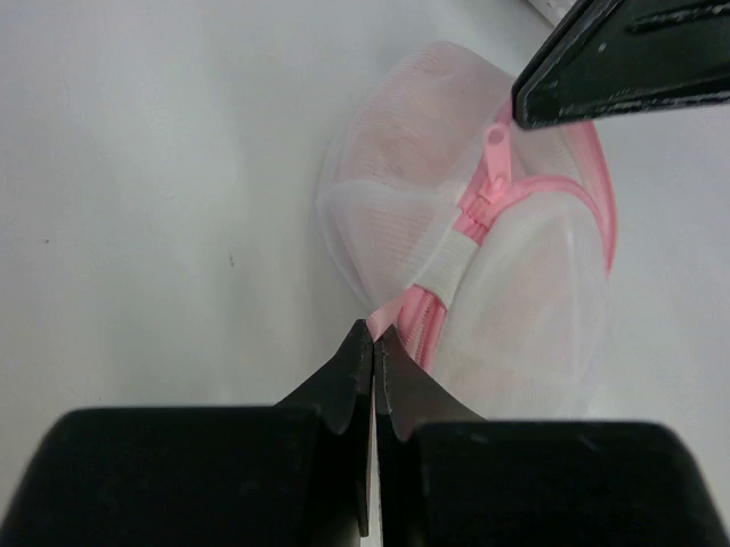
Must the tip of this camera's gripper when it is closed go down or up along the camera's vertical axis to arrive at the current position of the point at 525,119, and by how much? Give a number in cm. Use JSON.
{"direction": "up", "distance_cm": 6.6}

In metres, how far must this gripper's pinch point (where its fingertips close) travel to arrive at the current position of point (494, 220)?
0.055

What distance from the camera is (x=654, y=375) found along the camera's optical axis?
0.295 metres

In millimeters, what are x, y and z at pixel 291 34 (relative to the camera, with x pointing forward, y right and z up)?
(290, -52, 157)

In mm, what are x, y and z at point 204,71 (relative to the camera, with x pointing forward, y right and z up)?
(263, -99, 121)

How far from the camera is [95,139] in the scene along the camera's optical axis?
0.761 feet

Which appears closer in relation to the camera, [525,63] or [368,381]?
[368,381]

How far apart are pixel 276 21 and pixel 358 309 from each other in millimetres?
198

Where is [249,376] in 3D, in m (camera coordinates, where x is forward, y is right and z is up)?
(0.220, -0.060, -0.051)

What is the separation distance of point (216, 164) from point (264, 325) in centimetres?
9.5

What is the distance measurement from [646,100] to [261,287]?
184 millimetres

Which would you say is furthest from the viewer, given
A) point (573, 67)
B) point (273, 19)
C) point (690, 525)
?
point (273, 19)

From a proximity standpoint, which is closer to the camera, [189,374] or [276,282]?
[189,374]

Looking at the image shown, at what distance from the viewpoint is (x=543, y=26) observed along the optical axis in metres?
0.369

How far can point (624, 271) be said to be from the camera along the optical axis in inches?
12.41

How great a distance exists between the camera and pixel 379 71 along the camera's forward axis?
303 millimetres

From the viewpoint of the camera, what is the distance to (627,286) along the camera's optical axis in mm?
312

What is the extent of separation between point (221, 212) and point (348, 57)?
0.467 feet

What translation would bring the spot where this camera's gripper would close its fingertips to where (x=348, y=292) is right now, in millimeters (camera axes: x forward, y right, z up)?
(99, -13, 9)

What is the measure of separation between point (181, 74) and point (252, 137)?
55mm

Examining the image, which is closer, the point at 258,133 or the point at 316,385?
the point at 316,385

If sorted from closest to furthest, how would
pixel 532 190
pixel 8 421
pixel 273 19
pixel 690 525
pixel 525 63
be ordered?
pixel 690 525 < pixel 532 190 < pixel 8 421 < pixel 273 19 < pixel 525 63

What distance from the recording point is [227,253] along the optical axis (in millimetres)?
235

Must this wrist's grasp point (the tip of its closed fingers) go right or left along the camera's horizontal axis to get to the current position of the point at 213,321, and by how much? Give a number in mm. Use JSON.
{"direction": "left", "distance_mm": 80}

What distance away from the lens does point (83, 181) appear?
224 millimetres

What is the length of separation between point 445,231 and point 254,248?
12.9 cm

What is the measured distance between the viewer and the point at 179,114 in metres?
0.250
